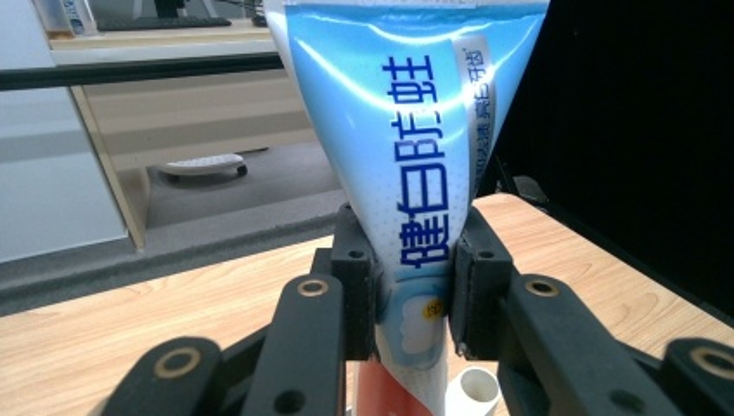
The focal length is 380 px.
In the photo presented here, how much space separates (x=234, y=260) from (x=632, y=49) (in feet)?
4.471

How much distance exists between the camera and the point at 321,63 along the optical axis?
79 mm

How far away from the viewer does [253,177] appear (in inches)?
78.22

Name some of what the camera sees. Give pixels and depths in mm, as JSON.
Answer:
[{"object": "tube", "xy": [416, 146], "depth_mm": 81}]

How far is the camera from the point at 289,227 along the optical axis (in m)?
1.582

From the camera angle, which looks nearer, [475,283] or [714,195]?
[475,283]

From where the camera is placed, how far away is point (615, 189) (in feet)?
4.377

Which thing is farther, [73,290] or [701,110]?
[73,290]

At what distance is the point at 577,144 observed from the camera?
1.453 metres

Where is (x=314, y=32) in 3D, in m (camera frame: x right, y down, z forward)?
(-0.011, -0.037, 0.079)

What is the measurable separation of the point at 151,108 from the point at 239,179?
0.725 meters

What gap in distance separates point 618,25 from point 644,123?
1.086 ft

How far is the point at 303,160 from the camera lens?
2.179 metres

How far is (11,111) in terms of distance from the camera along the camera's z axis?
108.6 cm

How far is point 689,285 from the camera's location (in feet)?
3.796

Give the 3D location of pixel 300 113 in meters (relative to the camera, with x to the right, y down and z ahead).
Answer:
(-0.268, -0.377, 1.500)

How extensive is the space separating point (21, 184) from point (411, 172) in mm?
1558

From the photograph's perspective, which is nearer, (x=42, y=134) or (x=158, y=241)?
(x=42, y=134)
